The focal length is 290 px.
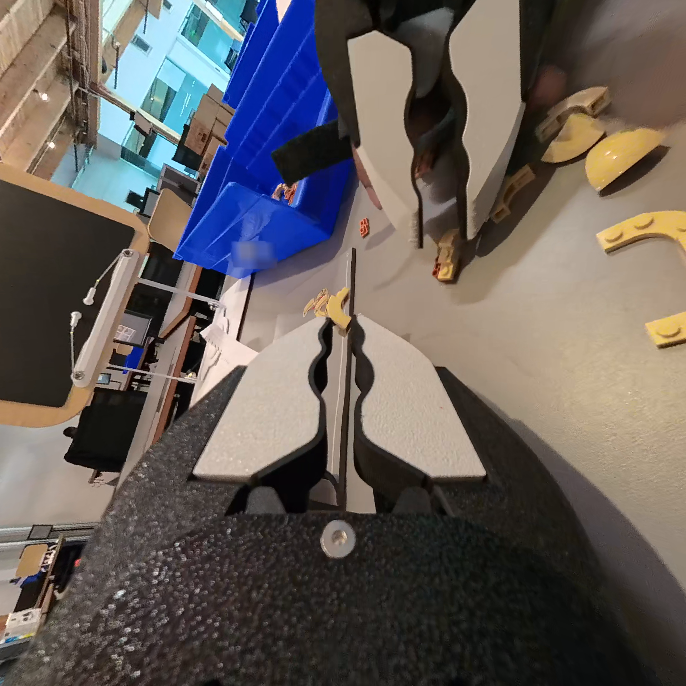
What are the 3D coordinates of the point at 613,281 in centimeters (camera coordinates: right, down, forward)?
(10.0, -2.3, 10.6)

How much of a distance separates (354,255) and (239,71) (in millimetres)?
520

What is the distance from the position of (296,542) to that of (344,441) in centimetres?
14.2

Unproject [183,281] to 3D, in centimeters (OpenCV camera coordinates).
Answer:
(-107.8, -41.7, 194.5)

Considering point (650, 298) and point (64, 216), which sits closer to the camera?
point (650, 298)

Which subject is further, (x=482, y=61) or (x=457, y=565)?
(x=482, y=61)

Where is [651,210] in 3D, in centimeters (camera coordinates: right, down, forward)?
(11.2, -4.8, 10.4)

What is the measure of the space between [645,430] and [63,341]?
57.9cm

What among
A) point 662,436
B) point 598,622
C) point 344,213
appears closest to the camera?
point 598,622

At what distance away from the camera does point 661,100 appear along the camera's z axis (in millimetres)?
111

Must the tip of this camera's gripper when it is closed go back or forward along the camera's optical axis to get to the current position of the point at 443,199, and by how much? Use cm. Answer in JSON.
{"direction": "forward", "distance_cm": 4.4}

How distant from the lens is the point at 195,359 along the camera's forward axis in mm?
1577

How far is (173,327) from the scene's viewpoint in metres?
1.82

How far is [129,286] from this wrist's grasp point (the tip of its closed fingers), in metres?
0.46

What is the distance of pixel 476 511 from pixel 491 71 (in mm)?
161

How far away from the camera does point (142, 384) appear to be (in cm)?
391.4

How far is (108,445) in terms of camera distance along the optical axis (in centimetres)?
216.4

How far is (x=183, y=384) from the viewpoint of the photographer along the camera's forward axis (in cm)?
158.4

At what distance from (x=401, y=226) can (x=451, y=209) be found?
53 mm

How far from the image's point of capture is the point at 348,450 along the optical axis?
0.18 meters

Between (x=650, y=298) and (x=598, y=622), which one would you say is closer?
(x=598, y=622)

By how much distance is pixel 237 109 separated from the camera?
0.40 metres

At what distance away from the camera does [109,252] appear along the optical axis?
1.446ft

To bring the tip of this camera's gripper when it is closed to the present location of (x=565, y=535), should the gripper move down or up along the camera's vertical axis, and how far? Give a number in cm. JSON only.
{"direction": "down", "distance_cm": 4.6}

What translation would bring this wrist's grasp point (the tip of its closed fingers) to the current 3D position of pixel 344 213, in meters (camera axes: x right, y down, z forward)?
(0.002, -0.118, 0.143)

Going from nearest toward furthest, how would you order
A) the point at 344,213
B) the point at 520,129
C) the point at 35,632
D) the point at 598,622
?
the point at 598,622
the point at 520,129
the point at 344,213
the point at 35,632

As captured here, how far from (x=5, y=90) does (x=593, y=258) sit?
24.005 ft
